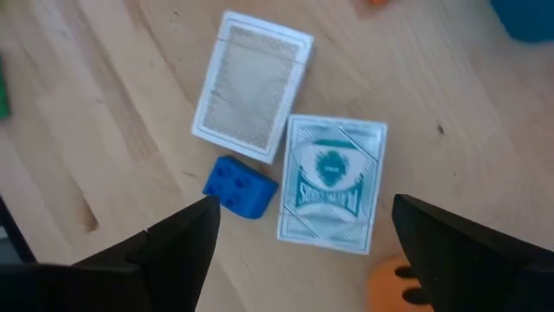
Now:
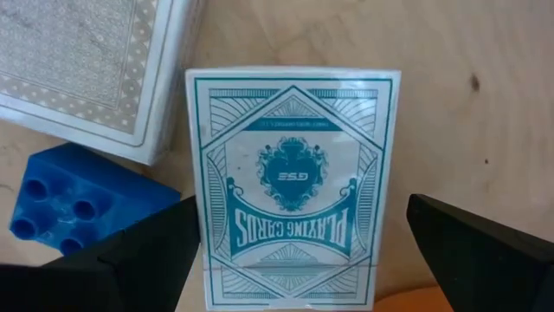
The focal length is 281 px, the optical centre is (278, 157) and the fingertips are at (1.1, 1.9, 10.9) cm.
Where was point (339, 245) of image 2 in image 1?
[352, 210]
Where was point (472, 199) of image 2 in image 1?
[446, 197]
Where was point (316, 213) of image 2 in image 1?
[341, 190]
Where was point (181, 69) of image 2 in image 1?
[288, 119]
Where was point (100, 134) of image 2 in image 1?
[251, 149]
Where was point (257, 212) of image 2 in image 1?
[311, 185]
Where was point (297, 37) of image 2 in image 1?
[343, 106]
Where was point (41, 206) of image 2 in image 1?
[220, 180]
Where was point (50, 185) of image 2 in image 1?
[226, 171]
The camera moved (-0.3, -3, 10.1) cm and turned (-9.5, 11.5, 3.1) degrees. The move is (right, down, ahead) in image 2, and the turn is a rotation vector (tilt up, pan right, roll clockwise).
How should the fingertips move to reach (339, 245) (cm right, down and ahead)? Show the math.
In image 1: (352, 210)
Lens distortion: small
Without the rotation = (352, 210) rotated by (9.5, -11.5, -3.1) degrees = (295, 159)
Shift in y = 159 − 245 = -86 px
Pixels from centre = 159 − 157 = 2 px
Depth = (focal length × move down − pixels from centre × move ahead) ÷ shift = (281 × (-3) − 2 × 10.1) ÷ (-86) = (-843 − 20.2) ÷ (-86) = -863.2 ÷ (-86) = 10.0 cm
Right of the camera = (x − centre x) × depth ÷ focal length = (339 − 278) × 10.0 ÷ 281 = 2.2 cm
Down from the camera = (y − centre y) × depth ÷ focal length = (245 − 157) × 10.0 ÷ 281 = 3.1 cm
Offset = (right, down, depth) − fingertips = (2.2, 3.1, 10.0) − (1.1, 1.9, 10.9) = (1.1, 1.2, -0.9) cm
Would the fingertips close on that exact spot? yes
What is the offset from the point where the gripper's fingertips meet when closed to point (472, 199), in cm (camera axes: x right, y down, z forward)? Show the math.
In image 1: (446, 197)
Lens distortion: small
Without the rotation = (446, 197) rotated by (9.5, -11.5, -3.1) degrees = (376, 142)
Shift in x = 376 − 472 = -96 px
Pixels from centre = 376 − 278 = 98 px
Depth = (focal length × move right − pixels from centre × move ahead) ÷ shift = (281 × (-0.3) − 98 × 10.1) ÷ (-96) = (-84.3 − 989.8) ÷ (-96) = -1074.1 ÷ (-96) = 11.2 cm
Right of the camera = (x − centre x) × depth ÷ focal length = (472 − 278) × 11.2 ÷ 281 = 7.7 cm
Down from the camera = (y − centre y) × depth ÷ focal length = (199 − 157) × 11.2 ÷ 281 = 1.7 cm
Offset = (right, down, depth) − fingertips = (7.7, 1.7, 11.2) − (1.1, 1.9, 10.9) = (6.6, -0.2, 0.3) cm
Would the fingertips close on that exact spot? no
